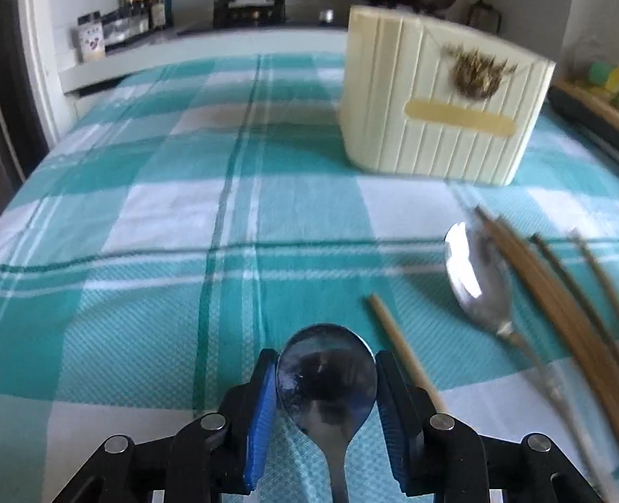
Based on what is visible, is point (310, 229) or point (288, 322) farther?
point (310, 229)

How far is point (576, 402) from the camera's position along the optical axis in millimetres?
117

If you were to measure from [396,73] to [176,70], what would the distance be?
0.478m

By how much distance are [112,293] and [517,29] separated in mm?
1262

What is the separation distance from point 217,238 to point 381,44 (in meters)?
0.165

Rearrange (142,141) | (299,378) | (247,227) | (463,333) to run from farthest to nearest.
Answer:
(142,141)
(247,227)
(463,333)
(299,378)

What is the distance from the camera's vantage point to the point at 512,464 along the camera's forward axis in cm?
5.5

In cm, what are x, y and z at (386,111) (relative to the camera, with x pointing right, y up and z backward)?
(5.4, 10.1, -21.7)

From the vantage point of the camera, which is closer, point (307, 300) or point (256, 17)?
point (307, 300)

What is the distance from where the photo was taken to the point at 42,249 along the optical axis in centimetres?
18.4

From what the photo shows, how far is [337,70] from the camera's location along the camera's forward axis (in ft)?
1.602

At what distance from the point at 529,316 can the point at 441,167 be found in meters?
0.139

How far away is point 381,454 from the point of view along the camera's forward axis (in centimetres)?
11.0

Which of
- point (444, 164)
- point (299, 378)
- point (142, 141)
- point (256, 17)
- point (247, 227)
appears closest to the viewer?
point (299, 378)

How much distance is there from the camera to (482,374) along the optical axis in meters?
0.135

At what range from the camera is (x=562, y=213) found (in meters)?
0.242

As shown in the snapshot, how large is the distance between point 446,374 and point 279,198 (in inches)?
6.03

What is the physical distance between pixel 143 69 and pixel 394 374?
67.9 centimetres

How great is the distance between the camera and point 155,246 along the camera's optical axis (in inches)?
7.40

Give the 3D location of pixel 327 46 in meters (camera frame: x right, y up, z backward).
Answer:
(0.029, 0.399, -0.550)

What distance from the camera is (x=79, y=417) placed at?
109 millimetres

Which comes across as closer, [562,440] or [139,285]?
[562,440]

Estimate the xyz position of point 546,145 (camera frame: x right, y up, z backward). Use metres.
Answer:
(0.330, 0.158, -0.360)
